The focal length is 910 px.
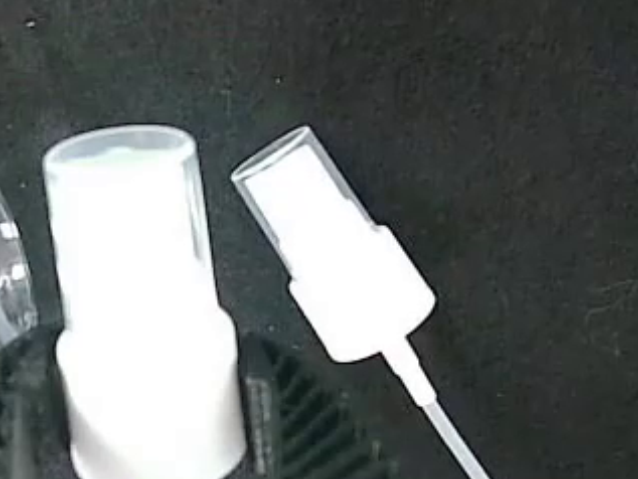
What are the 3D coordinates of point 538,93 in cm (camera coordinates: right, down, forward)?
(4.2, -2.8, 18.5)

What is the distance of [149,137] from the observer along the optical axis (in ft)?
0.40

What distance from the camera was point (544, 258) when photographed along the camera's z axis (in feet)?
0.64

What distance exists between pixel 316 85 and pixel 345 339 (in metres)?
0.05

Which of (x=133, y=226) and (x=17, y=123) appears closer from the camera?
(x=133, y=226)

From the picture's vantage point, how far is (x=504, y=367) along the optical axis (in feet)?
0.65

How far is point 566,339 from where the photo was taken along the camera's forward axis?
199 mm

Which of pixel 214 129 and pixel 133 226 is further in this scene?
pixel 214 129

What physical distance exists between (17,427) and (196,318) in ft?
0.09

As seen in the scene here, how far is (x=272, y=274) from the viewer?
18.5cm

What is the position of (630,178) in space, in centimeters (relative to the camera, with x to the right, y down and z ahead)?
(6.1, -1.2, 19.2)

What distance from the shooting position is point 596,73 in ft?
0.61

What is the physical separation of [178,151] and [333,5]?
68 mm

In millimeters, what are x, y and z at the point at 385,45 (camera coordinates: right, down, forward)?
(12, -37, 178)

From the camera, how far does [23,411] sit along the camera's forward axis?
0.367 ft

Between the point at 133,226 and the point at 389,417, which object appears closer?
the point at 133,226

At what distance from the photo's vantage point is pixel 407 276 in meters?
0.18

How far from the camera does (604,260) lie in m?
0.20

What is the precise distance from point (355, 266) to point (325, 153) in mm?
23
